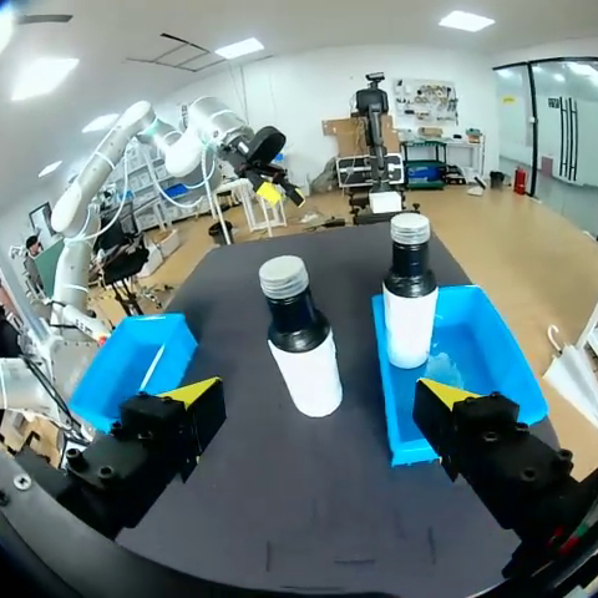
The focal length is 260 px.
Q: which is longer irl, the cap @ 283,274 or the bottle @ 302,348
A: the bottle
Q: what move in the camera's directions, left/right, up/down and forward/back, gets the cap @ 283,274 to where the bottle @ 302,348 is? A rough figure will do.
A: right by 12 millimeters; down by 64 millimeters; forward by 25 millimeters
